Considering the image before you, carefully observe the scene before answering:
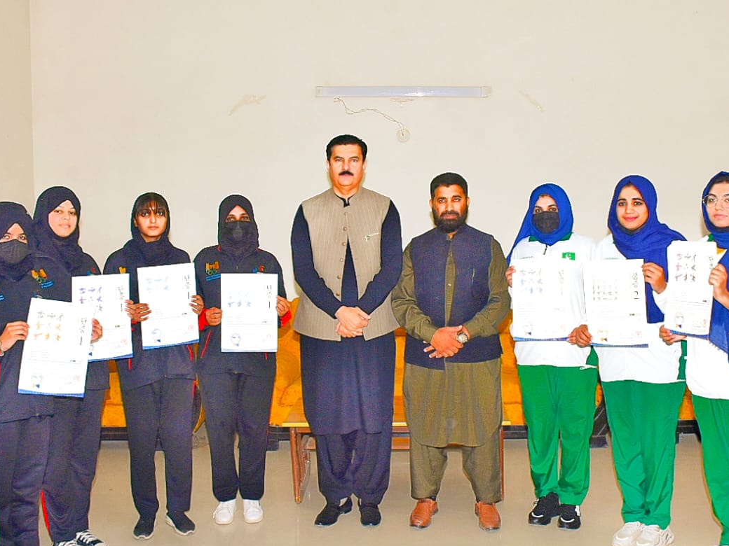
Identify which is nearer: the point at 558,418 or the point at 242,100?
the point at 558,418

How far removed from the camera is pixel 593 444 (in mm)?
5586

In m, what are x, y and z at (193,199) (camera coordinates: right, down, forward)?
(-1.25, -0.54, 6.06)

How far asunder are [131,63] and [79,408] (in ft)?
10.5

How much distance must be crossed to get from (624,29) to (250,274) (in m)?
3.50

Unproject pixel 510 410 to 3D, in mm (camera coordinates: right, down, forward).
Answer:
(894, 840, 5004)

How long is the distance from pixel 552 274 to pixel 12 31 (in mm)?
4321

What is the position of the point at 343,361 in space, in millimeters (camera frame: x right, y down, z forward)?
(-99, 433, 4046)

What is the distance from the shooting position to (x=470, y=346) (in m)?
3.91

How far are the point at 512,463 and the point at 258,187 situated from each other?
8.67 ft

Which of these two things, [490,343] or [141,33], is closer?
[490,343]

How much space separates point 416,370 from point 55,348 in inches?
65.1

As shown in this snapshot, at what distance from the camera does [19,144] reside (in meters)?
5.99

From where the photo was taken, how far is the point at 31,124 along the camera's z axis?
20.2 feet

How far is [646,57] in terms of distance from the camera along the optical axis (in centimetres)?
581

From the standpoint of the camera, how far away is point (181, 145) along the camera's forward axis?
19.8 feet

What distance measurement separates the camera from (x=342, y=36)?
19.4 feet

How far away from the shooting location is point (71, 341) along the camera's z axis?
3234 mm

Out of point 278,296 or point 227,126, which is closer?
point 278,296

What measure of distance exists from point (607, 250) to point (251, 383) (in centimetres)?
183

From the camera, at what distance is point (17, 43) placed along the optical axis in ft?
19.5
